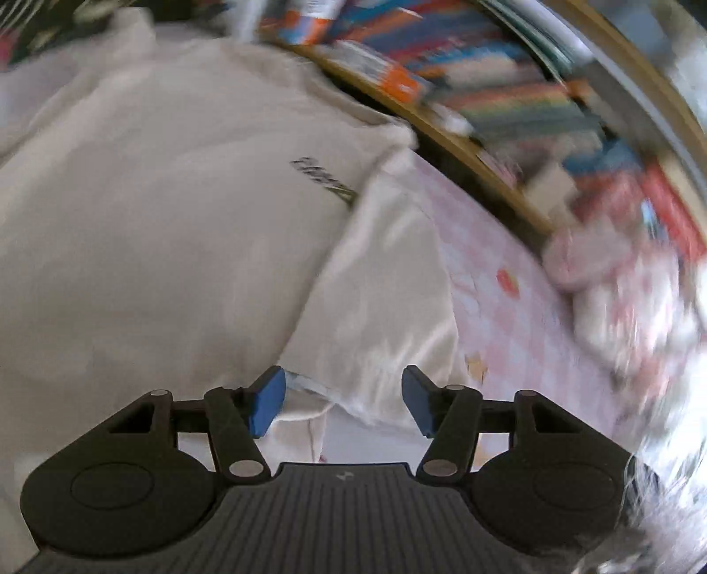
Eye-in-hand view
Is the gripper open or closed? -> Open
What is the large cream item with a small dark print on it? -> It is a piece of clothing that looks like a sweatshirt.
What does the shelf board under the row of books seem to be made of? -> Light-coloured wood
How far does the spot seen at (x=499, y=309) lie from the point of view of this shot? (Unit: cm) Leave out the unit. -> 31.2
